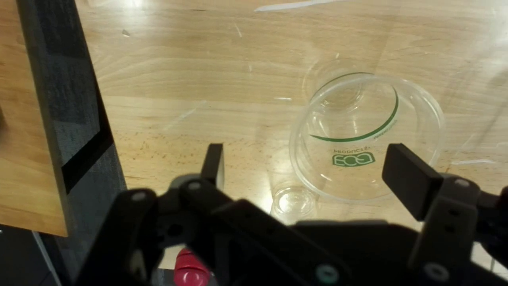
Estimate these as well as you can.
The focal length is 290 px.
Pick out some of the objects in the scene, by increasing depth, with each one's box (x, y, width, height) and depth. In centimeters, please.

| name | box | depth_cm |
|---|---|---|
| clear plastic cup | [289, 70, 155, 132] | 31.3 |
| clear plastic cup | [270, 172, 48, 53] | 36.4 |

